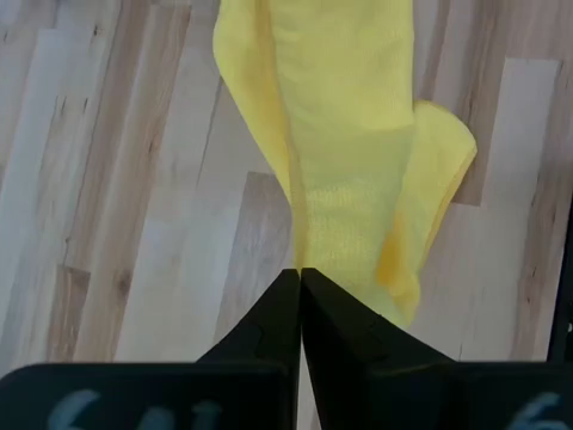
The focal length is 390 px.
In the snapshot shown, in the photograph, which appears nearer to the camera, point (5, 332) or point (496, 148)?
point (496, 148)

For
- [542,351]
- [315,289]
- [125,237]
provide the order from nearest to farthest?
[315,289]
[542,351]
[125,237]

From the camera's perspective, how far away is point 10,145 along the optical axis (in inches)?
15.06

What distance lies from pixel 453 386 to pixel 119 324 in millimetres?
348

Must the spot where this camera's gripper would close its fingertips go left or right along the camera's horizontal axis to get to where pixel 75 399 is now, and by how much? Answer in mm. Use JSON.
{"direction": "left", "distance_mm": 23}

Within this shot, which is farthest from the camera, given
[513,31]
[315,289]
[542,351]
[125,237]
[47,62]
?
[47,62]

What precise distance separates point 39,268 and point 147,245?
4.72 inches

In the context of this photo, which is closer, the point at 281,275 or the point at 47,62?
the point at 281,275

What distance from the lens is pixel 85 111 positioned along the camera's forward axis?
0.367 m

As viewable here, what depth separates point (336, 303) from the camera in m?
0.081

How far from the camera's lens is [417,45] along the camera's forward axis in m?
0.306

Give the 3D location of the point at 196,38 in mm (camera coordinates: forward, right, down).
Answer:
(350, -83, -161)

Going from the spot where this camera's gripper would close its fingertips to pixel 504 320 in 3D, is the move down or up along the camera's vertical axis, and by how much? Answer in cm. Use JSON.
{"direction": "down", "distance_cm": 5.2}

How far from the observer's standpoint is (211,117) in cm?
33.7

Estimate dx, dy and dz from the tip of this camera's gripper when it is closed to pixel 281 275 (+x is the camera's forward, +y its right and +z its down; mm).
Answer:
(-9, -4, -5)

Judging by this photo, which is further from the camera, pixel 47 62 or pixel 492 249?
pixel 47 62

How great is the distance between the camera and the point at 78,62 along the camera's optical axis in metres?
0.376

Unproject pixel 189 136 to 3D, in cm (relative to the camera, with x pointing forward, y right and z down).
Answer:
(33.9, -8.7, -6.9)

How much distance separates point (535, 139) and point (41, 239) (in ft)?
1.407

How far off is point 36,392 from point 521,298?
302 mm

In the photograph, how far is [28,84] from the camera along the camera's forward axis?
0.387 meters

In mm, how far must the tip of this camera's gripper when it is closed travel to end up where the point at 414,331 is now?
204

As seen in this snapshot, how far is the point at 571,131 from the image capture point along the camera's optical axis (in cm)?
27.7

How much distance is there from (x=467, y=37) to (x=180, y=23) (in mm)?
245

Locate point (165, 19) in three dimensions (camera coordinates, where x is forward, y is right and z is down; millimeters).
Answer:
(359, -115, -185)

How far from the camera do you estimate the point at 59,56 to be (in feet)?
1.254

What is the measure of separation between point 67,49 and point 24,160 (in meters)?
0.122
